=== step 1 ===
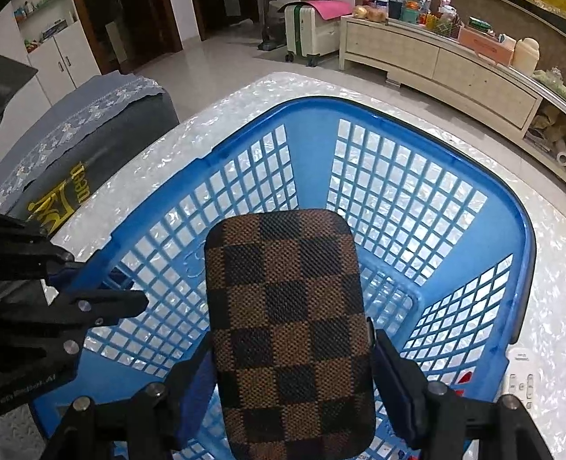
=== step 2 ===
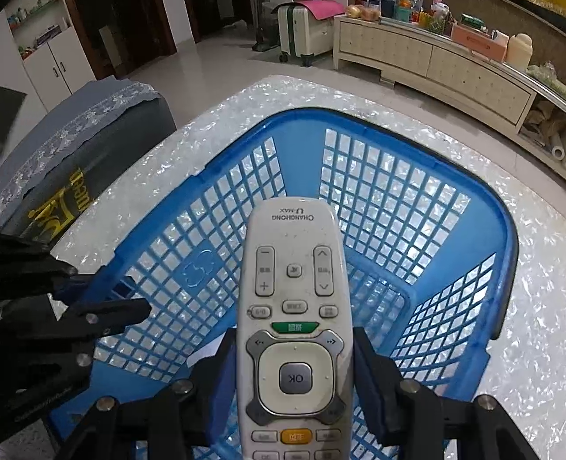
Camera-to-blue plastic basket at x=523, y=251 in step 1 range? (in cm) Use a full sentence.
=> The camera sees the blue plastic basket at x=523, y=251 in step 1 at a depth of 9.6cm.
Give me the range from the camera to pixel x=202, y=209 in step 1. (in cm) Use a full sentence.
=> The picture puts pixel x=202, y=209 in step 1 at a depth of 16.2cm.
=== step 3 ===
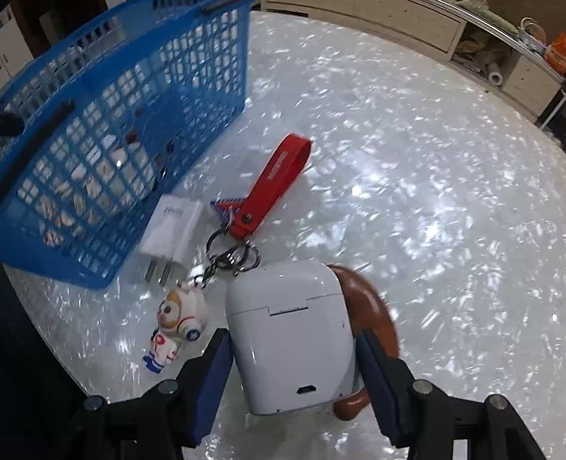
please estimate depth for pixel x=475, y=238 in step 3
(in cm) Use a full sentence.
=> Measured from the camera, pixel x=475, y=238 in step 3 is 18.7cm away.
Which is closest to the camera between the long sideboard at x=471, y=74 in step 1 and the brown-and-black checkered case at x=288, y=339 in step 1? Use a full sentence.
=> Of the long sideboard at x=471, y=74 in step 1 and the brown-and-black checkered case at x=288, y=339 in step 1, nearest the camera position is the brown-and-black checkered case.
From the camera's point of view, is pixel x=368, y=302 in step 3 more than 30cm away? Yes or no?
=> no
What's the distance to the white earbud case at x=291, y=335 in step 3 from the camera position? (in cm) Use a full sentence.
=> The white earbud case at x=291, y=335 in step 3 sits 9.8cm from the camera.
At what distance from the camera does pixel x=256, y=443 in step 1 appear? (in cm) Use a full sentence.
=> Pixel x=256, y=443 in step 1 appears at a camera distance of 7.8cm.
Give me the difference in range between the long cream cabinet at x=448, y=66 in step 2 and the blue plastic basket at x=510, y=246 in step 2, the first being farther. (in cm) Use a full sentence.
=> The long cream cabinet at x=448, y=66 in step 2 is more remote from the camera than the blue plastic basket at x=510, y=246 in step 2 by 89.8cm.
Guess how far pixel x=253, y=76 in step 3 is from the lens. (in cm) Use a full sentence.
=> From the lens, pixel x=253, y=76 in step 3 is about 28.4cm away.
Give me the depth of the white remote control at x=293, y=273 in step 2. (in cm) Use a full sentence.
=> The white remote control at x=293, y=273 in step 2 is at a depth of 11.0cm.
